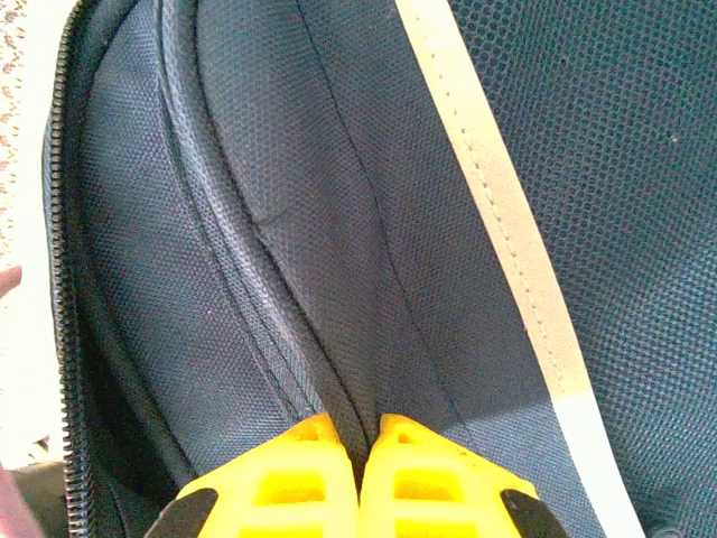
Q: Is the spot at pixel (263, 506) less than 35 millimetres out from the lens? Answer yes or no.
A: No
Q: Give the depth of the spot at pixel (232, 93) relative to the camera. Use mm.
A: About 81 millimetres
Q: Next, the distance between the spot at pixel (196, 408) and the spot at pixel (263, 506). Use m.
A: About 0.061 metres
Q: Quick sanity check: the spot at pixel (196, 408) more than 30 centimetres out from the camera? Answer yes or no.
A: No
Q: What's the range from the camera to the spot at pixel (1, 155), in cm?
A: About 55.1 centimetres
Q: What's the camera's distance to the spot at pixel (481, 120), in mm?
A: About 101 millimetres
